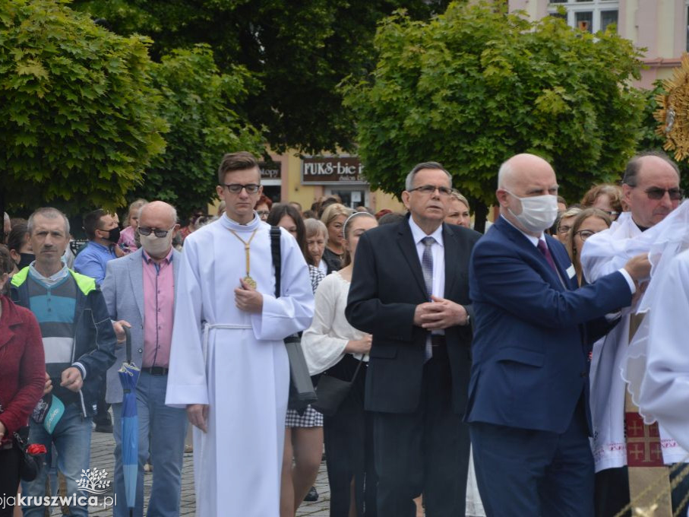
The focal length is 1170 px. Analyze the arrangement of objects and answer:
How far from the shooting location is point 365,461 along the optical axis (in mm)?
7651

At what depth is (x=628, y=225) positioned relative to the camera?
17.9ft

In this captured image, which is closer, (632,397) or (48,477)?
(632,397)

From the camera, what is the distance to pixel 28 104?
12.5 m

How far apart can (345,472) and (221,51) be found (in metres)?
20.3

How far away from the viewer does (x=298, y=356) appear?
6.94m

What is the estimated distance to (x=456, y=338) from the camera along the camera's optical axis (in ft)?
20.6

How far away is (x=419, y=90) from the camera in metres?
18.0

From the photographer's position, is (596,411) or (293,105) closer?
(596,411)

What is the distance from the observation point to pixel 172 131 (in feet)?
66.1

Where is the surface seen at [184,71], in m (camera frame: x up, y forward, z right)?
(3.35, 20.89, -2.86)

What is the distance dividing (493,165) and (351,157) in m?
26.7

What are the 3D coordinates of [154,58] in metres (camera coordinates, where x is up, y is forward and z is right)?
(4.54, 26.63, -4.33)

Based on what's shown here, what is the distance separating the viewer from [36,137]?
1248 cm

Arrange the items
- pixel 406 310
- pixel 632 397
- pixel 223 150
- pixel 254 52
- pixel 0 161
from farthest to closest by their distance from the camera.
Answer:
pixel 254 52
pixel 223 150
pixel 0 161
pixel 406 310
pixel 632 397

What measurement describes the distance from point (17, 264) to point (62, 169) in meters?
1.64

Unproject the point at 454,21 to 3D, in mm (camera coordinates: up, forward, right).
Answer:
(3786, 18633, 1762)

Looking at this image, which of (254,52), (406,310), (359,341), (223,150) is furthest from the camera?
(254,52)

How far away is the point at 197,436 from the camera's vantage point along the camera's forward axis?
6.99m

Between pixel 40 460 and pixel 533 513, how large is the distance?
324 centimetres

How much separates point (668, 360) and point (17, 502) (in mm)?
4394

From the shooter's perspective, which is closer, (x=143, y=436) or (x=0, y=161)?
(x=143, y=436)

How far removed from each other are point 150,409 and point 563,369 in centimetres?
372
